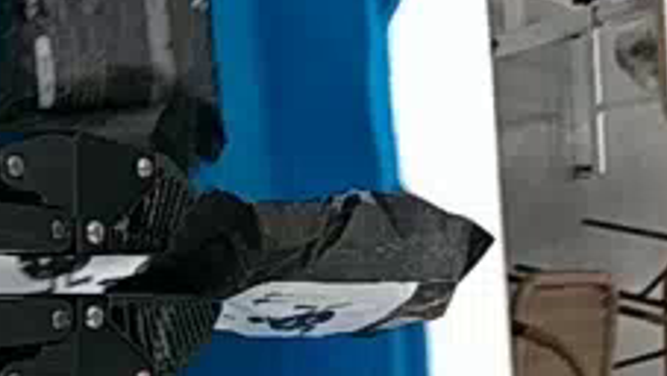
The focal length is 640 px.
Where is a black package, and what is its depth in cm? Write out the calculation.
Position in the image: (107, 42)
Edge pixels: (4, 45), (213, 45)
Size in the image = 213 - 4 = 209 px
Physical size: about 7.1 cm
Distance from the camera = focal length * physical size / size in the image = 640 * 7.1 / 209 = 21.7 cm
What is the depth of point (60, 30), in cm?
21.0
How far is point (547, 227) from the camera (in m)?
2.037
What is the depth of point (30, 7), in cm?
20.6
